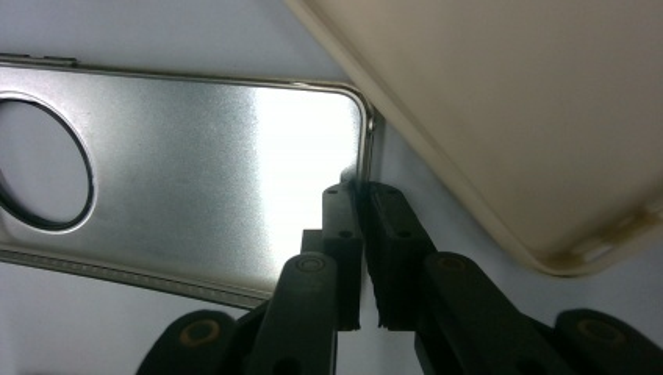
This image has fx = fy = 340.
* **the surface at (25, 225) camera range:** 14.8 cm
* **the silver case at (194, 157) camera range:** 11.8 cm
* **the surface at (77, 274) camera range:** 15.0 cm
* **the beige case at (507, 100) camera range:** 8.9 cm
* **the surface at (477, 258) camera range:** 10.4 cm
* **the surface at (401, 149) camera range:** 9.7 cm
